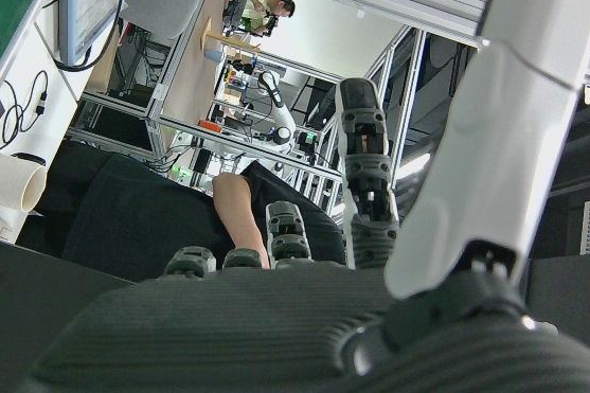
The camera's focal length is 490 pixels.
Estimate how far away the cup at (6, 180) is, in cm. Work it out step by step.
Actual size ≈ 8.5 cm
Opposite edges: (1, 204), (13, 156)
Size in pixels = √((13 − 1)² + (204 − 156)²) = 49 px
Distance from the camera = focal length × actual size / size in pixels = 490 × 8.5 / 49 = 85.0 cm
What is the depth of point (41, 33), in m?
0.906
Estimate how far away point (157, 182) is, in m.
1.191
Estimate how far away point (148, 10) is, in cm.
155.7
